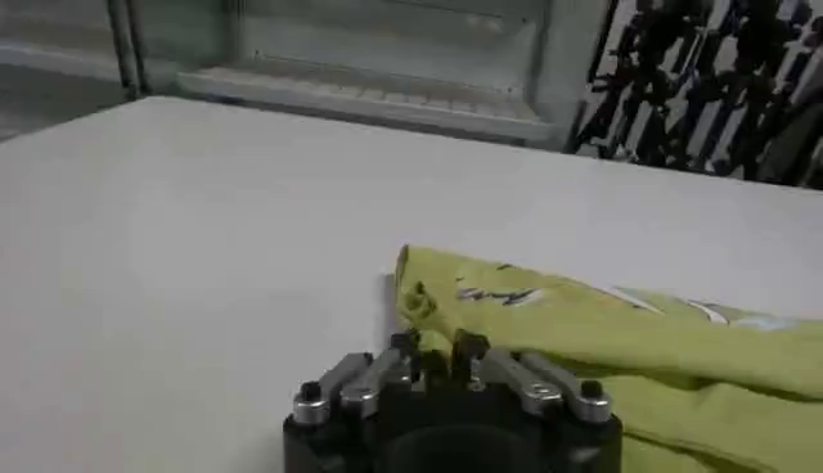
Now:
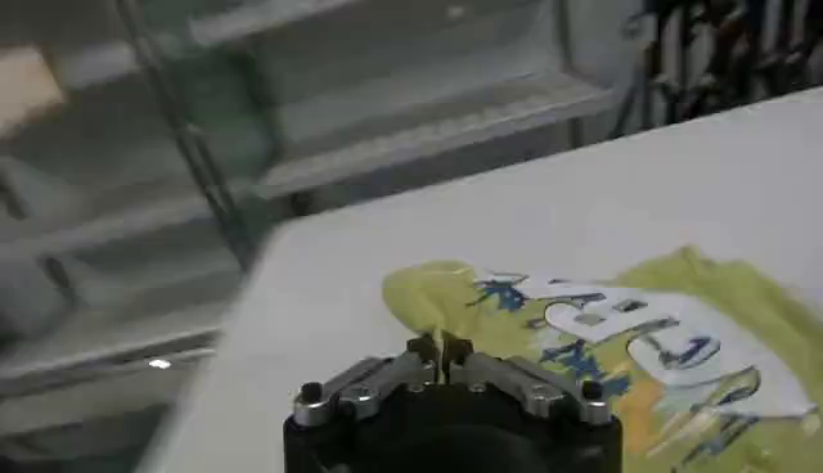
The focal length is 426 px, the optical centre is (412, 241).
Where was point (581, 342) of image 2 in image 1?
moved
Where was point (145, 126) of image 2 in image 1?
out of view
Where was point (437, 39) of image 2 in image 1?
[422, 17]
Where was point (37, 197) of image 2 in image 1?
out of view
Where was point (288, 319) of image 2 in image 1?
[80, 157]
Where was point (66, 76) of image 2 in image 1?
out of view
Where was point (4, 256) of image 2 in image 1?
out of view
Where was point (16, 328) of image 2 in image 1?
out of view
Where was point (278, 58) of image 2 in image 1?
out of view
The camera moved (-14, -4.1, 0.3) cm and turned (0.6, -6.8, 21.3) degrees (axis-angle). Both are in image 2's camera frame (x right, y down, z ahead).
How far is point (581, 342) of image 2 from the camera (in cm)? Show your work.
Match in image 1: it moved, so can't triangulate
Depth by eye: about 29.1 cm
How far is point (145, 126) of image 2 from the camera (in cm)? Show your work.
Match in image 1: out of view, so can't triangulate
Depth by eye: about 129.2 cm
